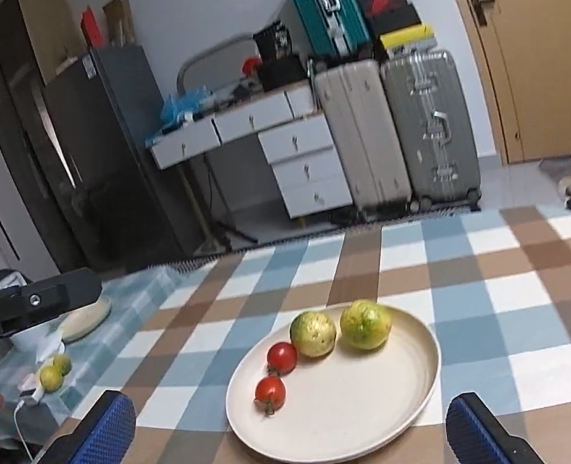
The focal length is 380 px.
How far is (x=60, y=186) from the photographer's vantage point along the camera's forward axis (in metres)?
2.390

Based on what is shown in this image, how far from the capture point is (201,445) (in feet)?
1.019

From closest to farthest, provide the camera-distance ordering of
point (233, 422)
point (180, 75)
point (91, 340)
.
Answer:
point (233, 422) < point (91, 340) < point (180, 75)

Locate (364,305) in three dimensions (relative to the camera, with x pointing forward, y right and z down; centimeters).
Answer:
(34.8, 7.5, 6.8)

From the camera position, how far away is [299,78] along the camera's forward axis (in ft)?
5.844

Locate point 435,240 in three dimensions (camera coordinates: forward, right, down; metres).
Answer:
(0.524, 0.218, 0.007)

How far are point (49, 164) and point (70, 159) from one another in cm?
24.6

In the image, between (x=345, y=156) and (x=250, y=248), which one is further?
(x=250, y=248)

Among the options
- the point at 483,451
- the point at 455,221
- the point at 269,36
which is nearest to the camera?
the point at 483,451

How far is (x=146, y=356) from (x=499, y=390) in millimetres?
458

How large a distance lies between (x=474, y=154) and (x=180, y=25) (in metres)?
1.922

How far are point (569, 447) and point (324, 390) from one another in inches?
8.82

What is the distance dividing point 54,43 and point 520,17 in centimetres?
296.2

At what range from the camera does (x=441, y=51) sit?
4.808 ft

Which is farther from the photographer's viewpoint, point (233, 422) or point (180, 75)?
point (180, 75)

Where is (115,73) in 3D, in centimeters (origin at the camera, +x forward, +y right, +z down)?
(196.9, -100.0, -98.0)

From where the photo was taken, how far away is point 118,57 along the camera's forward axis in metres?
2.018

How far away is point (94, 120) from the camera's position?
201.3 centimetres

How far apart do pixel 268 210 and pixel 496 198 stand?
139.4 centimetres

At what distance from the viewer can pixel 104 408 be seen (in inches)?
3.49

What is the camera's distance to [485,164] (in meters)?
2.070

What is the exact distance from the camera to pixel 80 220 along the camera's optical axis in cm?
247.5

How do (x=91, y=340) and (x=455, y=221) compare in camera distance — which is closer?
(x=455, y=221)
